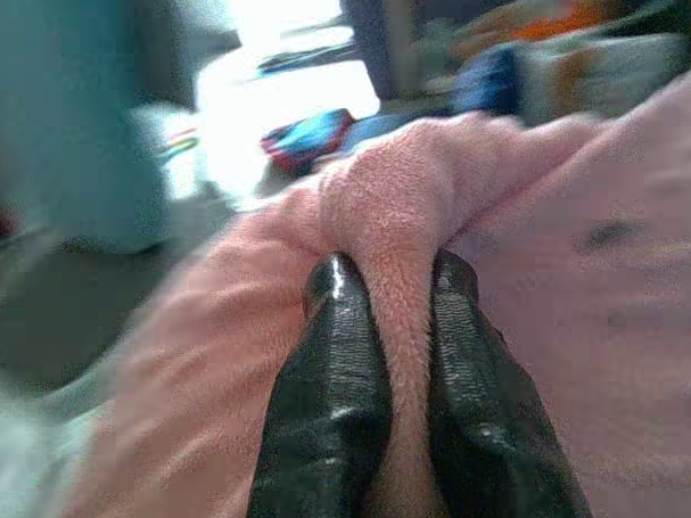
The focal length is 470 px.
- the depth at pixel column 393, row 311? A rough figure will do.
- Close to 70 millimetres.
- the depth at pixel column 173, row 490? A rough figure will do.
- Close to 87 millimetres.
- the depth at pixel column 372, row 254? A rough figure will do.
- Close to 80 millimetres.
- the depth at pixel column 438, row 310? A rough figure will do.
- Close to 70 millimetres.
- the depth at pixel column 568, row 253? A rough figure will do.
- Close to 113 millimetres.
